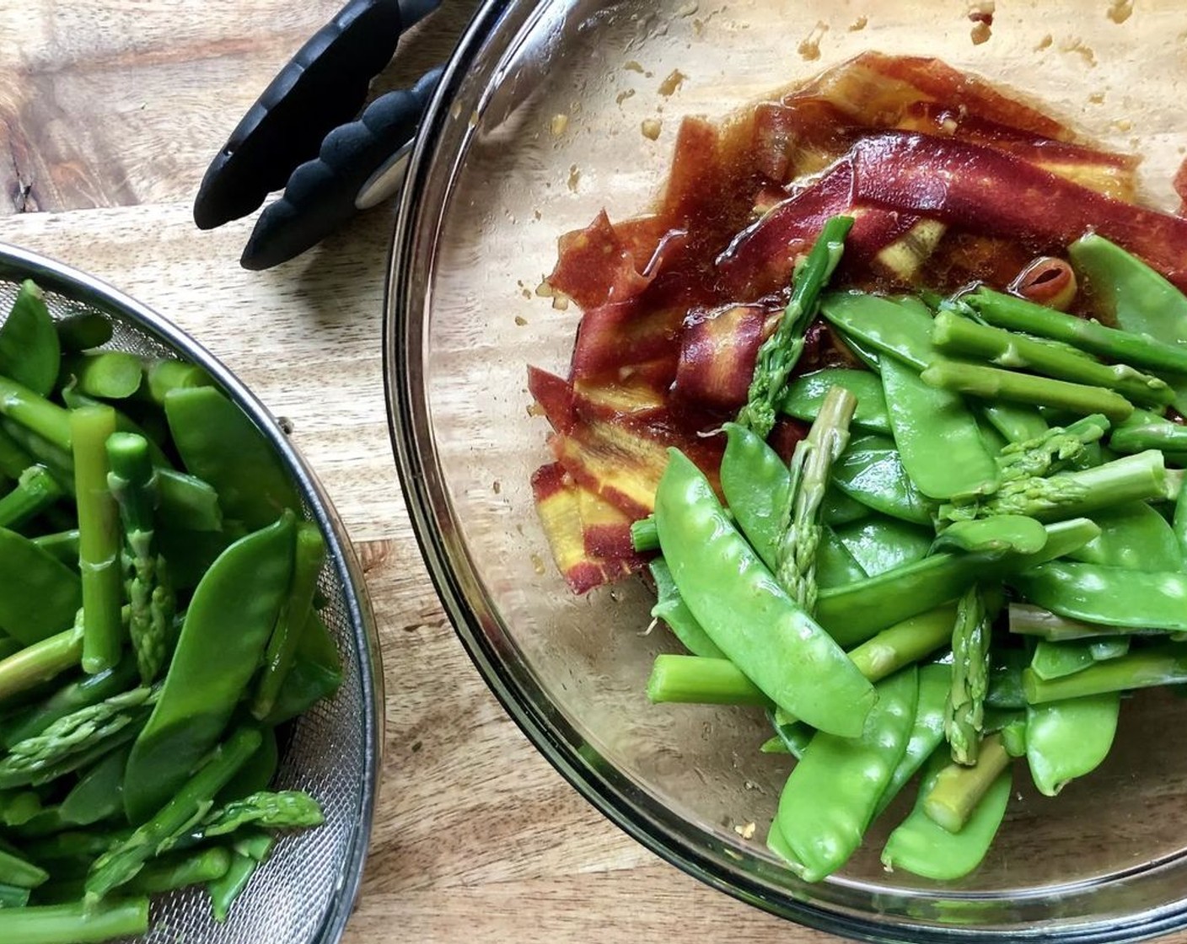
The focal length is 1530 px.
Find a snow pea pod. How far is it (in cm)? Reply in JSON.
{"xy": [212, 664], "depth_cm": 35.5}
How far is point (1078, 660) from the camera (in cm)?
33.8
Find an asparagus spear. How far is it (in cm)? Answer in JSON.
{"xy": [744, 691], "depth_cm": 34.9}
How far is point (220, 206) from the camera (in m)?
0.384
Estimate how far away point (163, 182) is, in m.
0.403
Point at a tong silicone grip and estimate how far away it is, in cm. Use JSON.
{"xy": [337, 176], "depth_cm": 36.9}
